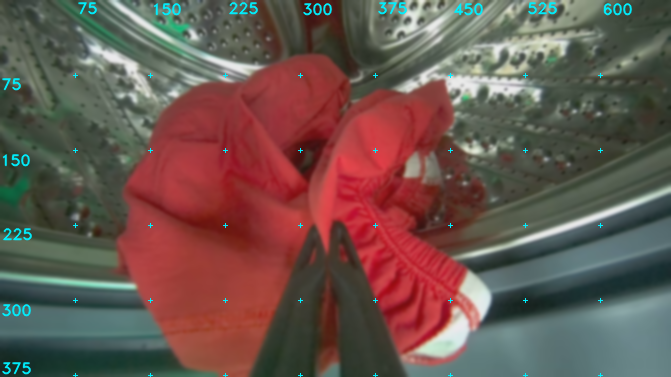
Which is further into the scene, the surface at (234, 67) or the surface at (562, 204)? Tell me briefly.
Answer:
The surface at (234, 67) is farther.
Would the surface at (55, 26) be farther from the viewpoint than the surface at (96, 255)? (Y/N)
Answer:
Y
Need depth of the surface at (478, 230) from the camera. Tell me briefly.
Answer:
The surface at (478, 230) sits about 5.7 in away.
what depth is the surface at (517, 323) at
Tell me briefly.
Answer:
Roughly 4.2 in.
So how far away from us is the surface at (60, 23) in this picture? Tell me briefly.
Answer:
Close to 6.9 in.
